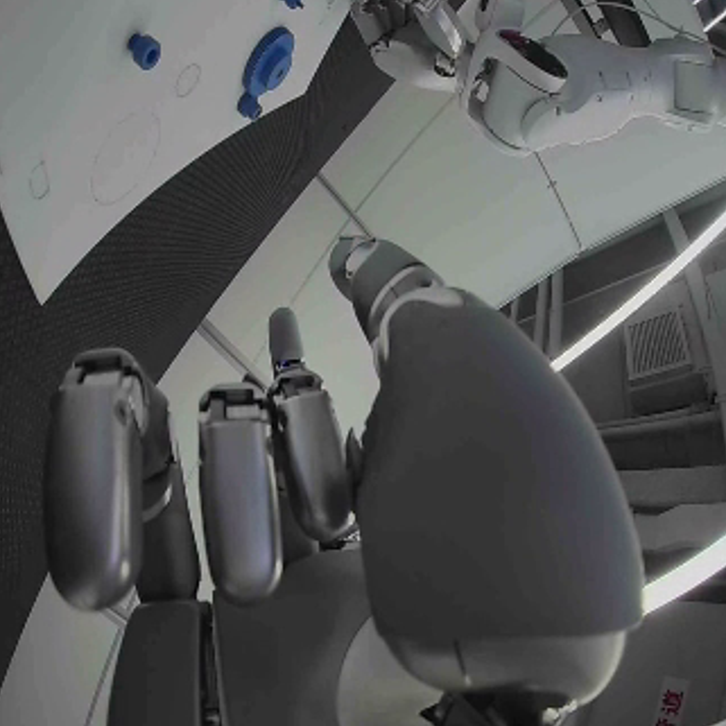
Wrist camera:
I'm checking: the spot at column 464, row 139 further than 200 centimetres from the camera? True or false?
false
Tell me how far it is between the spot at column 261, row 166 and the spot at column 243, row 295. [centimeters] Leave out the unit.
79.7
I want to know how far the spot at column 277, row 245 is from the camera. [centimeters] Leave out the unit.
114.9
Is the spot at column 410, row 184 further away from the camera than the spot at column 166, row 297? True or false?
true
